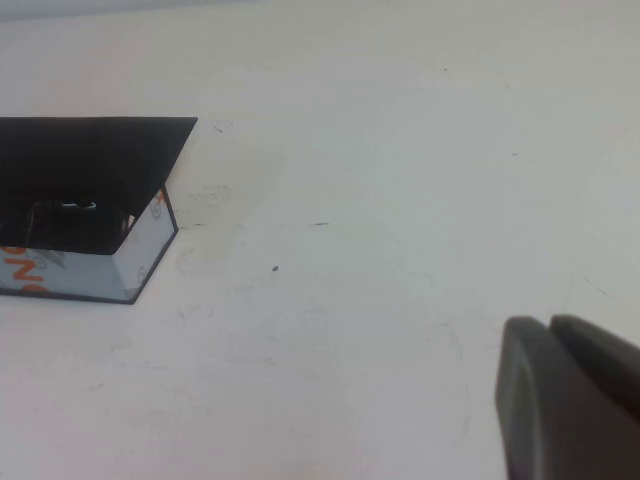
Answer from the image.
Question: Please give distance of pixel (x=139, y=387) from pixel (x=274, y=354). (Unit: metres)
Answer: 0.067 metres.

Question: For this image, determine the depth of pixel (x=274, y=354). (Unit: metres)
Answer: 0.301 metres.

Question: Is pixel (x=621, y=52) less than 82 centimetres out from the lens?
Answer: Yes.

